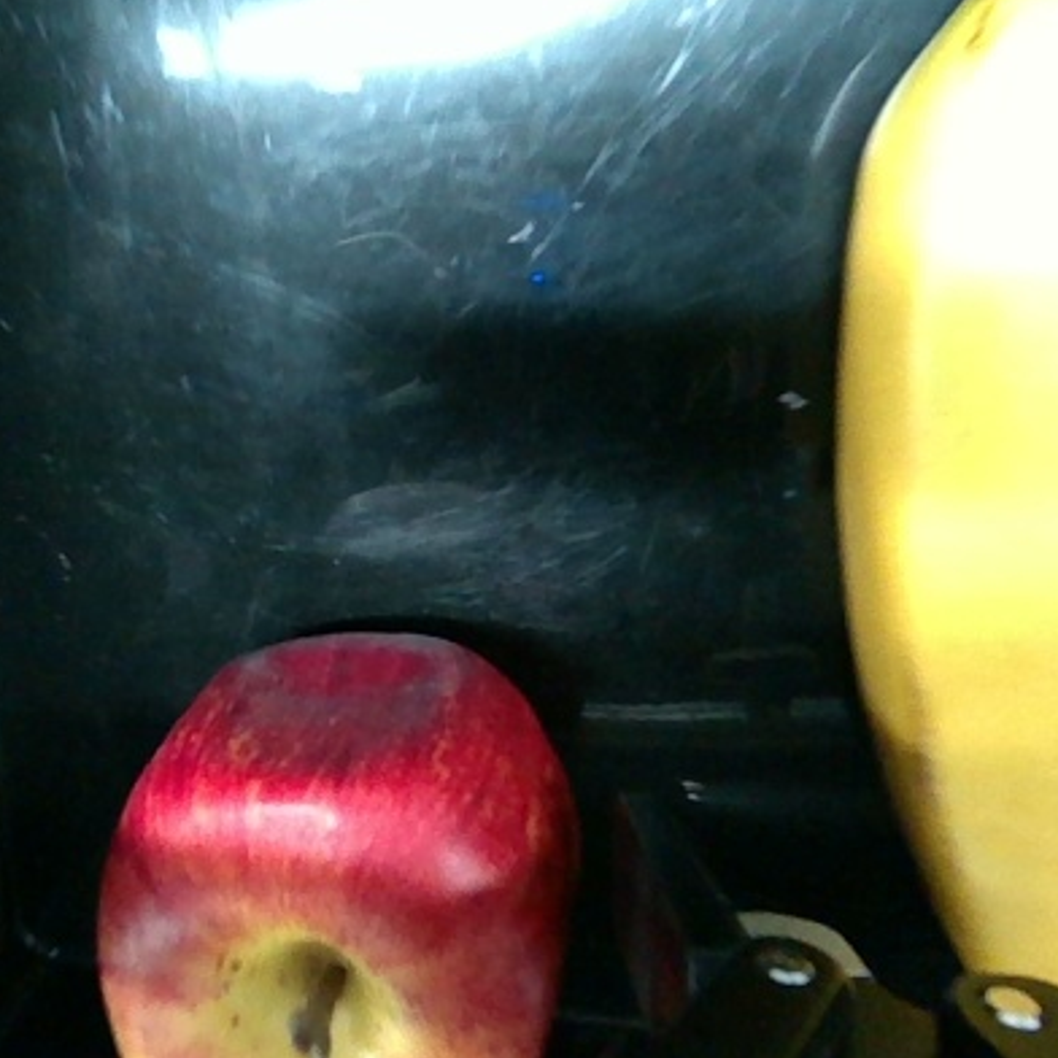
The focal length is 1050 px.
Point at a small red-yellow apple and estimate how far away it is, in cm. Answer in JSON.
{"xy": [341, 870], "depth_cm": 12.5}
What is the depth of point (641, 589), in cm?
17.7
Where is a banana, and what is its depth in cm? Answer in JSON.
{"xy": [1018, 497], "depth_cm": 12.9}
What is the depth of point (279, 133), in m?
0.169
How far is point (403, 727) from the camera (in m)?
0.139
